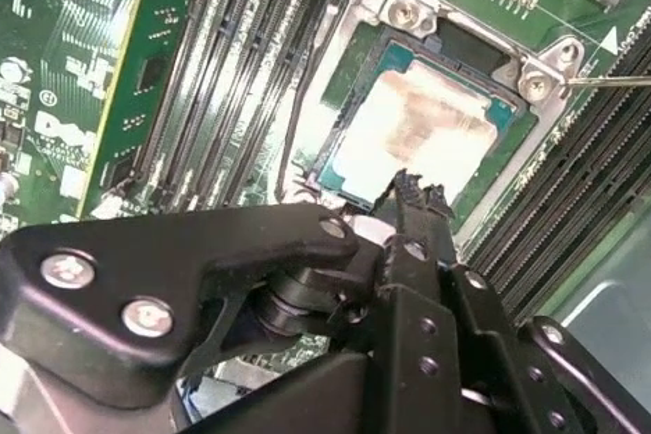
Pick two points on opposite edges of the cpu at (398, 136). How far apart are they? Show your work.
Actual span ≈ 4.3 cm
Endpoints: (356, 111), (469, 179)
Span in the image = √((469 − 356)² + (179 − 111)²) = 132 px
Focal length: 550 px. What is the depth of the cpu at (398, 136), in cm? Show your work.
Depth = focal length × actual span / span in the image = 550 × 4.3 / 132 = 17.9 cm
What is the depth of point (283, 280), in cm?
10.7
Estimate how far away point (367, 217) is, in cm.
15.1
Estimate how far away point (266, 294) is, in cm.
10.9
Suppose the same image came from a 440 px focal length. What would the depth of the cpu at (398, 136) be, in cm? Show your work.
Depth = focal length × actual span / span in the image = 440 × 4.3 / 132 = 14.3 cm
